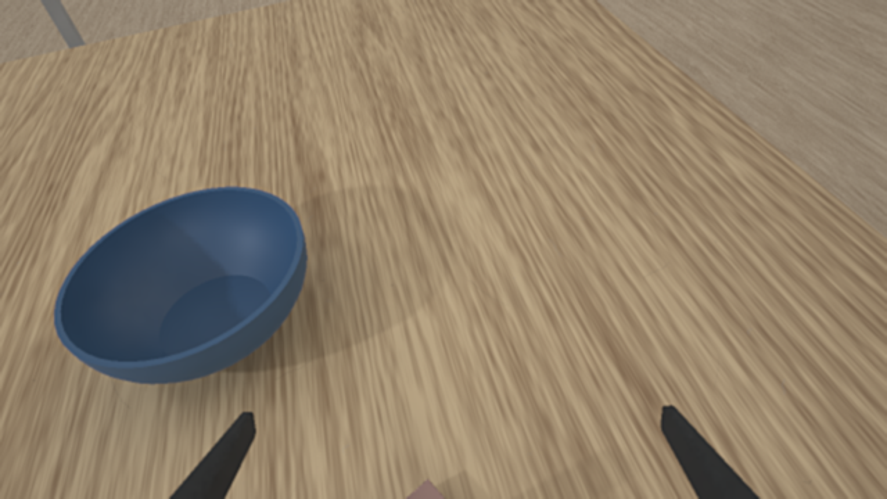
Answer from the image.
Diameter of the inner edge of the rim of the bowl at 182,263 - 15cm
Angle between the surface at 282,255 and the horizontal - 47 degrees
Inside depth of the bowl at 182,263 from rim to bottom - 5cm
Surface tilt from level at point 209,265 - 37 degrees
